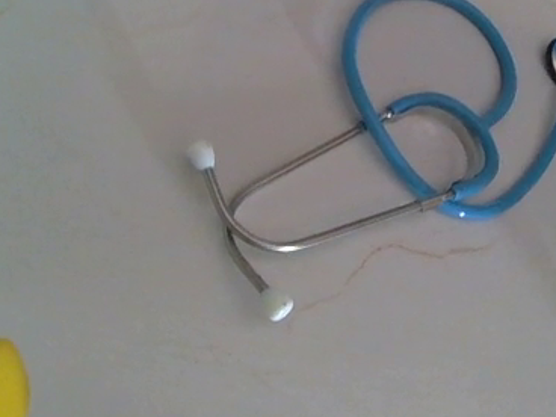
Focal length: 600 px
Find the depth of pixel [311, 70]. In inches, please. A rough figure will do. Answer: 13 inches
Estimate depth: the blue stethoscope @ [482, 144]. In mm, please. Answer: 338 millimeters
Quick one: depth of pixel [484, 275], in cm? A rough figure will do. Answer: 31 centimeters
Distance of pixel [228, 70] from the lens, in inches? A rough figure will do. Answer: 12 inches
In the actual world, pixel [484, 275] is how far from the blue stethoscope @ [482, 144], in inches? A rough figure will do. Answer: 3 inches
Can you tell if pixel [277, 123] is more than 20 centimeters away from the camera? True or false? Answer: true
